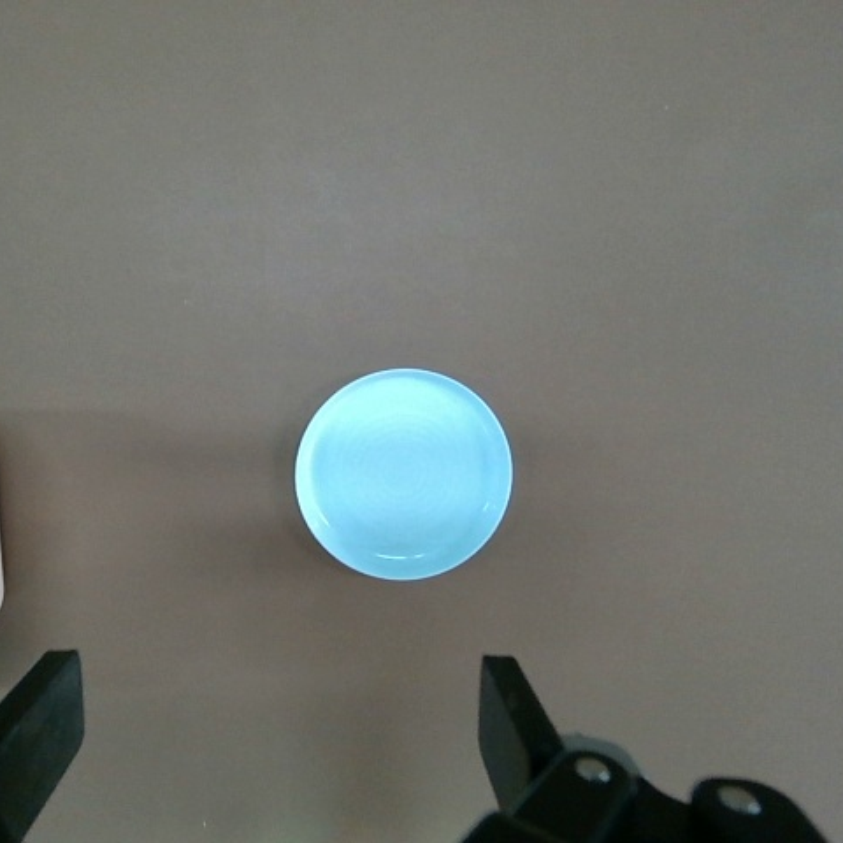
Side to side, the width of the blue plate is about 18.3 cm.
The scene depth at the blue plate is 59.2 cm.
